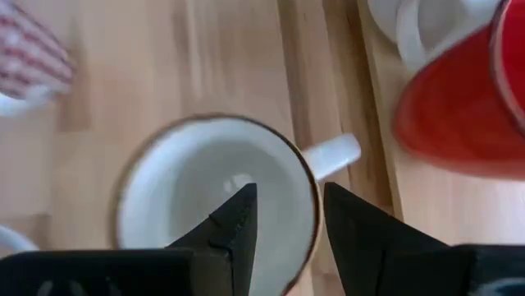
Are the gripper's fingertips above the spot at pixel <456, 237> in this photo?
yes
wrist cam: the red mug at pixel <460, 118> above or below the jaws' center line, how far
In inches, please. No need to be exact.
up: 1 inch
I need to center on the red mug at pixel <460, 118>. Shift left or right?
right
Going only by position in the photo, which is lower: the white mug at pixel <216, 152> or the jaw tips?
the jaw tips
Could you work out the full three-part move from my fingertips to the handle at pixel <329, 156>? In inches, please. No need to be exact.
right: 1 inch; up: 0 inches; forward: 1 inch
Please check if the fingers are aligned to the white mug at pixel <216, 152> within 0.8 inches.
no
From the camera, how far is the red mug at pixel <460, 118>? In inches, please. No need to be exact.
5 inches
